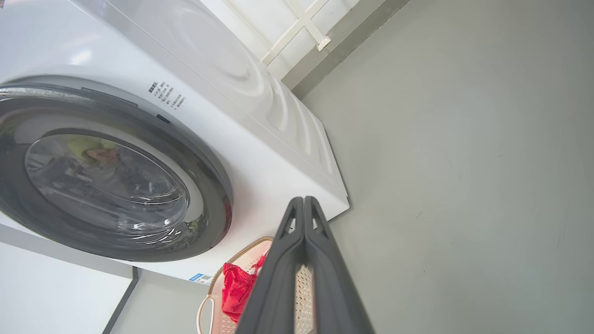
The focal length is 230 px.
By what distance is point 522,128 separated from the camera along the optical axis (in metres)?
0.378

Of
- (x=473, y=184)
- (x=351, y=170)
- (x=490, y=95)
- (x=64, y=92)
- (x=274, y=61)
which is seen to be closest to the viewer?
(x=64, y=92)

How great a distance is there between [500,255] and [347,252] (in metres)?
0.265

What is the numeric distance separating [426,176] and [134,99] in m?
0.528

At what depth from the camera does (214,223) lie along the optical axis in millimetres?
466

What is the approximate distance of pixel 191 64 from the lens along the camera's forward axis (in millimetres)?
358

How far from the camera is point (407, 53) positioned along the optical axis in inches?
27.88

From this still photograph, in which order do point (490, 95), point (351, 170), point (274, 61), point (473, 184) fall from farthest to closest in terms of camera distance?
point (274, 61) > point (351, 170) > point (490, 95) > point (473, 184)

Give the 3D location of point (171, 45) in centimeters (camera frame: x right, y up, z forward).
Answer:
(-19.5, 18.7, 34.5)

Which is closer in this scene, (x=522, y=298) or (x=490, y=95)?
(x=522, y=298)

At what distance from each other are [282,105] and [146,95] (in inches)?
12.44

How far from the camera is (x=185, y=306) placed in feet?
2.853

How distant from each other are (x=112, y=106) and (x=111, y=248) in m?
0.411

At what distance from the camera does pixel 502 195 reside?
0.351 m

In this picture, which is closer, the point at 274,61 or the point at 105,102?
the point at 105,102

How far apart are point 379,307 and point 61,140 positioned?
60.1 cm

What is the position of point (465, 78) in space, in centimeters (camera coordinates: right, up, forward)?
(38.7, 20.1, 51.4)

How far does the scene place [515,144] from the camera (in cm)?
37.4

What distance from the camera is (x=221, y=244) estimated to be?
0.583 meters

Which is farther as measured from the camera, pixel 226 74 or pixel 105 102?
pixel 226 74

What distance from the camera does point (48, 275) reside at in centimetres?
106.6

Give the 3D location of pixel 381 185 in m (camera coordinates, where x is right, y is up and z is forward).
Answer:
(0.195, -0.046, 0.529)

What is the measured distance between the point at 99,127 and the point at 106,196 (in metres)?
0.230
